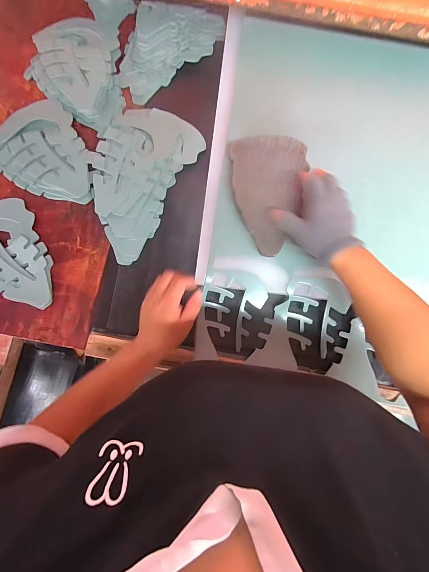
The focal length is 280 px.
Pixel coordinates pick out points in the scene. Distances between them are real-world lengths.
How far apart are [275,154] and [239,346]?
0.31 metres

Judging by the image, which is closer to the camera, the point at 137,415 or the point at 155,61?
the point at 137,415

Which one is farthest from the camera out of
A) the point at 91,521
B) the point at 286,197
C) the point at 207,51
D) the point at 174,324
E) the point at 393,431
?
the point at 207,51

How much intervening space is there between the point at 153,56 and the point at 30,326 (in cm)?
52.0

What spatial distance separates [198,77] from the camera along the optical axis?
515 millimetres

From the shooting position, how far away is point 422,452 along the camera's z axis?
19.8cm

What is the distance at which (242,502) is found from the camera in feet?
0.52

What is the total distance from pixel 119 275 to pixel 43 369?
849 millimetres

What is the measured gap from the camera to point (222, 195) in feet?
1.53

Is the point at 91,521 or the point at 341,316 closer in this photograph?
the point at 91,521

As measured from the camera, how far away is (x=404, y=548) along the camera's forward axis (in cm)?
14.8

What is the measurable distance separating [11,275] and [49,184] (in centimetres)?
16.5

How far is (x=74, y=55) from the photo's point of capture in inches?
19.35

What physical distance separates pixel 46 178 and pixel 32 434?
1.291ft

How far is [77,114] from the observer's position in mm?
496

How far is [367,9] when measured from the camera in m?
0.44

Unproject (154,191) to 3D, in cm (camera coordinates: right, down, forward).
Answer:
(-10.0, -15.8, 46.9)

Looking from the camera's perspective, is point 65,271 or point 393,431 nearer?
point 393,431

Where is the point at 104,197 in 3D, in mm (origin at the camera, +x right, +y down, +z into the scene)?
(-181, -146, 463)

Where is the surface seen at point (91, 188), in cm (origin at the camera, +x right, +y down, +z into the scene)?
(-20.8, -16.6, 47.8)

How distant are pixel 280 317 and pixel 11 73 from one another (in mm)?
665

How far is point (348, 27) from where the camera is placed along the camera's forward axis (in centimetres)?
46.6

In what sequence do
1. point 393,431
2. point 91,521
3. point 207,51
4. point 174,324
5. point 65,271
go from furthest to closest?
point 207,51 → point 65,271 → point 174,324 → point 393,431 → point 91,521
